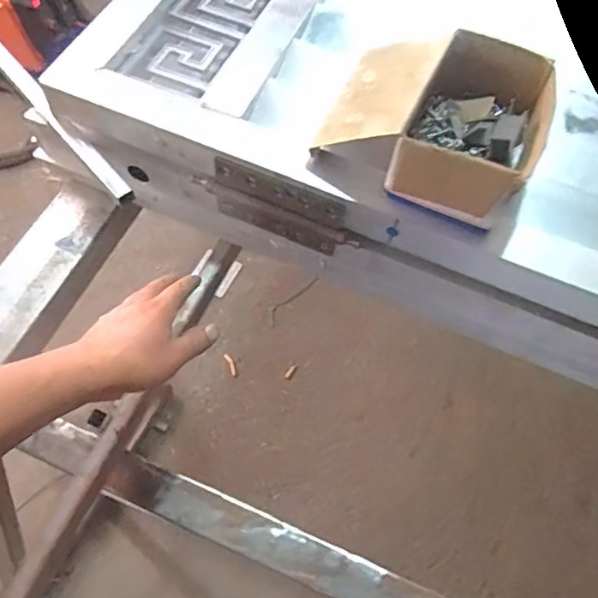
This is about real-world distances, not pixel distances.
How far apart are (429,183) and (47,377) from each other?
1.197 feet

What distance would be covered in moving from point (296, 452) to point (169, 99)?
982mm

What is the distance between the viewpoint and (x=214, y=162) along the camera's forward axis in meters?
0.621

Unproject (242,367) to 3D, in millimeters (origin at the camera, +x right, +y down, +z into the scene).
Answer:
(-152, 184, 1516)

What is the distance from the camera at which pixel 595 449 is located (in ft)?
4.599

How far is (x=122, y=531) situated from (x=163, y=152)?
1.001 meters

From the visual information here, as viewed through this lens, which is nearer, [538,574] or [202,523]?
[202,523]

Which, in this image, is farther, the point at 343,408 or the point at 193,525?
the point at 343,408

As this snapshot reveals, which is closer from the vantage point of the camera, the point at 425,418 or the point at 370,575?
the point at 370,575

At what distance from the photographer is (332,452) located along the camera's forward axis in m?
1.406

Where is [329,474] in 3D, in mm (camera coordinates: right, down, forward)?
(74, 428, 1392)

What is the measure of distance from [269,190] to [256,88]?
0.429ft

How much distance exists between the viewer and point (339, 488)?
138.2 cm

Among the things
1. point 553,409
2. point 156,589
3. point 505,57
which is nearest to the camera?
point 505,57

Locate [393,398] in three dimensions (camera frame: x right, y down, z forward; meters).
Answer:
(0.240, 0.253, 1.445)

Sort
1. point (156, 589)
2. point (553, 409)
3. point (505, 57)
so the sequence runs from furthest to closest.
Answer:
point (553, 409) > point (156, 589) > point (505, 57)

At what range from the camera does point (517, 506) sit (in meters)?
1.407

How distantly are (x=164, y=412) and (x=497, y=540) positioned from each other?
877 millimetres

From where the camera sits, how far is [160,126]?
624mm

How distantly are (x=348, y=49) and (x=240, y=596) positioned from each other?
1.137 meters

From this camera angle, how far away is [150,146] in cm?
64.7

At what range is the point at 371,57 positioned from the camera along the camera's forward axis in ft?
2.089

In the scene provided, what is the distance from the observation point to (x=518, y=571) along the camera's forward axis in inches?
54.26
